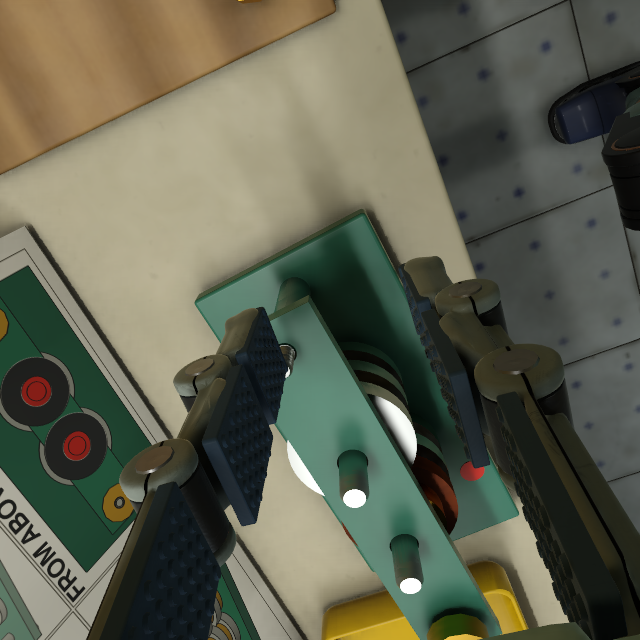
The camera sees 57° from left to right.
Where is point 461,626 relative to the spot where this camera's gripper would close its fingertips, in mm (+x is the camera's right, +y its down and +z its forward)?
(60, 135, 102)

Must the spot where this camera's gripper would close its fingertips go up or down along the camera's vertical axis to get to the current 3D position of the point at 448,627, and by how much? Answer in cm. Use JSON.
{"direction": "down", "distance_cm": 13.6}

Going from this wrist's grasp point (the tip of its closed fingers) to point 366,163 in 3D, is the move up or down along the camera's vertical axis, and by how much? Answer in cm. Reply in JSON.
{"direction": "up", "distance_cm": 8.6}

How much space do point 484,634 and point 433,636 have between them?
0.078 ft

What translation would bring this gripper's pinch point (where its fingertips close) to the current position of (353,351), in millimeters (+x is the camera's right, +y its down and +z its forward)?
(10, 8, 119)

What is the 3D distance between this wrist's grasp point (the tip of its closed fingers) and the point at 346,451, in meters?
0.094

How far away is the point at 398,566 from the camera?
25.3 cm

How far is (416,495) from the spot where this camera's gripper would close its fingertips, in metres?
0.118

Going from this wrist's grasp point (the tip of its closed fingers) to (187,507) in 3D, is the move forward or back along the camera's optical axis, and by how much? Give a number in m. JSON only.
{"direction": "back", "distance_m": 0.058}

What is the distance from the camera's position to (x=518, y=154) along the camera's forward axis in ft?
3.468

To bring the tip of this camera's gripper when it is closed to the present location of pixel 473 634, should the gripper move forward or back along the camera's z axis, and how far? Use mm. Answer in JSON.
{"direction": "forward", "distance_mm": 99}

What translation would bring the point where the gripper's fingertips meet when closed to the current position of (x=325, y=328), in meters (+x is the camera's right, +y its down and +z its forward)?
(-0.004, -0.005, 0.060)

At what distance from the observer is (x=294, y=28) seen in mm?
260

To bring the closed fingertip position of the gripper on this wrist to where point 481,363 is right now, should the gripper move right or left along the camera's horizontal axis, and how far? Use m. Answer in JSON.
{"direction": "right", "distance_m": 0.025}

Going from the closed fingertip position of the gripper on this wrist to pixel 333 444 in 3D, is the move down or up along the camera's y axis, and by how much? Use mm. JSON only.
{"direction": "down", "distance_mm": 45}

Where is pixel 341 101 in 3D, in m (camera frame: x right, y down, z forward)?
(0.010, -0.104, 0.279)

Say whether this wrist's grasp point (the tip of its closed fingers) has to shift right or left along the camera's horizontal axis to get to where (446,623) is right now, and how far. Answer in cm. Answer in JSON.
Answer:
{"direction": "right", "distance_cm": 5.3}

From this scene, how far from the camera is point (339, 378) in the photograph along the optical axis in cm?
23.6
